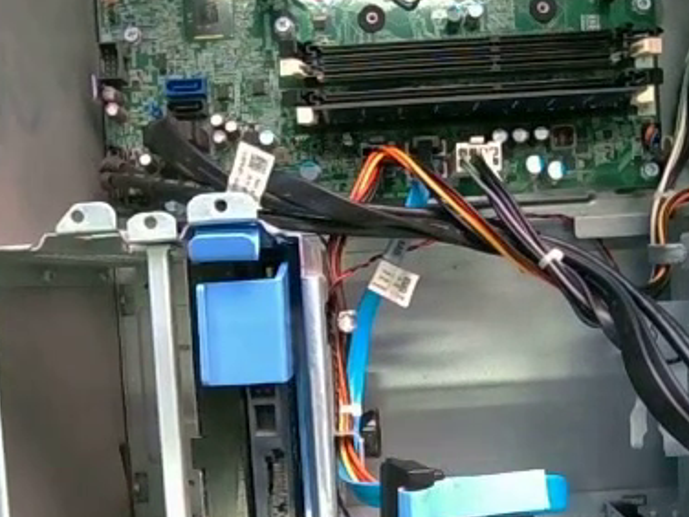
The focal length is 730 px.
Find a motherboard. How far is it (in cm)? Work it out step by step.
Pixel: (317, 13)
Endpoints: (99, 31), (655, 31)
Size in the image = 655 - 99 = 556 px
Actual size ≈ 23.9 cm
Distance = focal length × actual size / size in the image = 730 × 23.9 / 556 = 31.4 cm
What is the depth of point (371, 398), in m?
0.340
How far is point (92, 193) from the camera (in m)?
0.298
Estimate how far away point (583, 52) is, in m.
0.310
